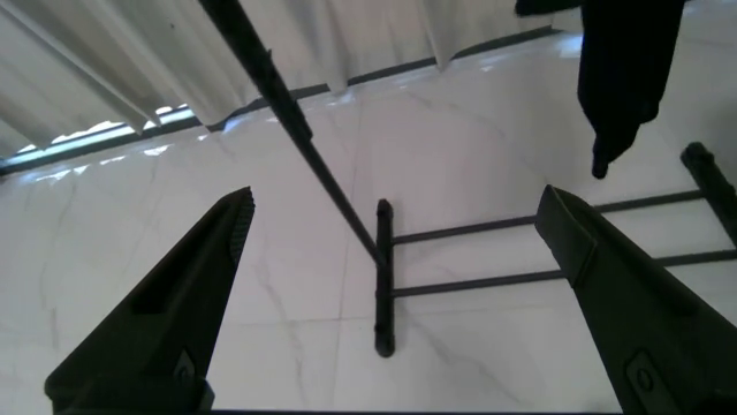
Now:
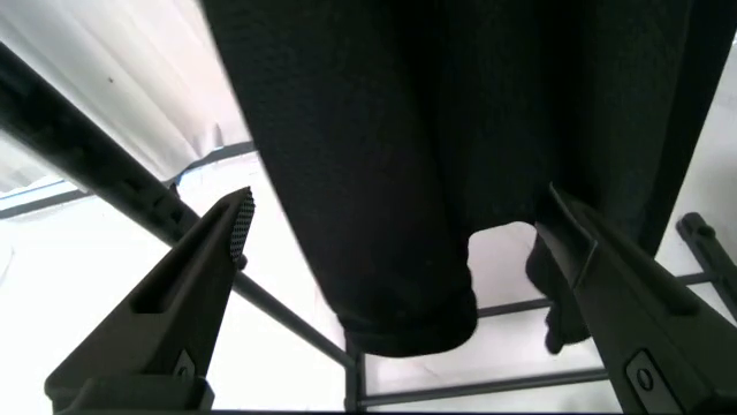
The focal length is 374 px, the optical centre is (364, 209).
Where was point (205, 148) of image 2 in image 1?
[249, 96]
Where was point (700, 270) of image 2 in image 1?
[697, 188]
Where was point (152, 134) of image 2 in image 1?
[204, 80]
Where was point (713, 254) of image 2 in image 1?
[709, 175]
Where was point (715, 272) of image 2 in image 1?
[710, 190]
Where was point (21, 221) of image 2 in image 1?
[81, 162]
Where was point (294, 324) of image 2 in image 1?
[342, 201]
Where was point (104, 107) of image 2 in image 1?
[165, 51]
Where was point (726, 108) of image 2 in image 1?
out of view
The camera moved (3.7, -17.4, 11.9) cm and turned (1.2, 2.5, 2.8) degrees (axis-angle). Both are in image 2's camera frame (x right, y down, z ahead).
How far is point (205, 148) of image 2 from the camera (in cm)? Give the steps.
In image 1: (249, 96)
Lens distortion: small
Without the rotation = (249, 96) rotated by (-1.2, -2.5, -2.8) degrees = (226, 109)
Shift in y = 109 - 148 = -39 px
Pixels from centre = 109 - 209 = -100 px
Depth = (focal length * move down - pixels from centre * move ahead) / shift = (374 * (-17.4) - (-100) * 11.9) / (-39) = (-6507.6 - (-1190)) / (-39) = -5317.6 / (-39) = 136.3 cm
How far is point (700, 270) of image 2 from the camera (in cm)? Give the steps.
In image 1: (697, 188)
Lens distortion: small
Without the rotation = (697, 188) rotated by (-1.2, -2.5, -2.8) degrees = (667, 181)
Shift in y = 181 - 270 = -89 px
Pixels from centre = 181 - 209 = -28 px
Depth = (focal length * move down - pixels from centre * move ahead) / shift = (374 * (-17.4) - (-28) * 11.9) / (-89) = (-6507.6 - (-333.2)) / (-89) = -6174.4 / (-89) = 69.4 cm
